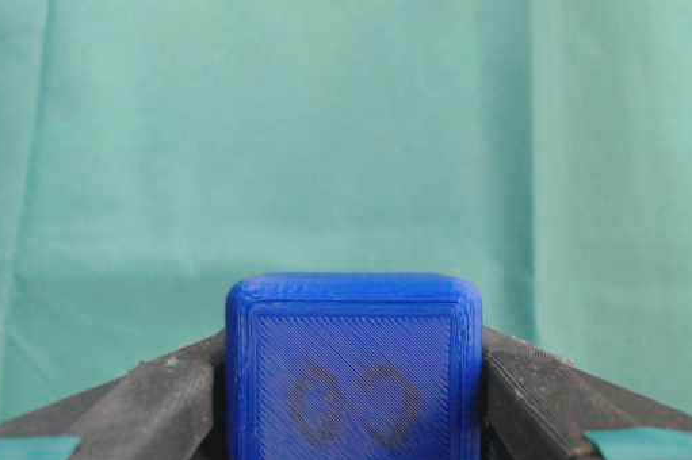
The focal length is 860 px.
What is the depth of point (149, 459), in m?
0.11
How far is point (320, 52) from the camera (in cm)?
42.7
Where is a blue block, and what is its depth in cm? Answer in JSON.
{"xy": [354, 371], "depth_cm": 13.9}
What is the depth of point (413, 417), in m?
0.14
